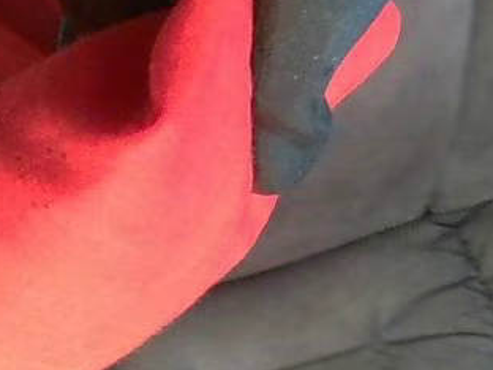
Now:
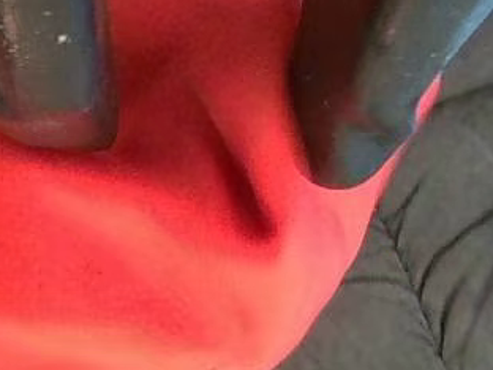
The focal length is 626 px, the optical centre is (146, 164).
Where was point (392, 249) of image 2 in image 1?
[489, 308]
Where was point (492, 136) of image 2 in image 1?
out of view
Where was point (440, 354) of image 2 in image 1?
out of view
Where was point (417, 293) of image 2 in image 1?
out of view
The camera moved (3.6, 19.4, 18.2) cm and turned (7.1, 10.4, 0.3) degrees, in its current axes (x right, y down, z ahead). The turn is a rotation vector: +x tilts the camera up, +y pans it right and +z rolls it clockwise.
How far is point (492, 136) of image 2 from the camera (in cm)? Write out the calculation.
Match in image 1: out of view, so can't triangulate
Estimated depth: about 64.4 cm
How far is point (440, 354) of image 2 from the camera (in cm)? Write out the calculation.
Match in image 1: out of view, so can't triangulate
Estimated depth: about 59.3 cm
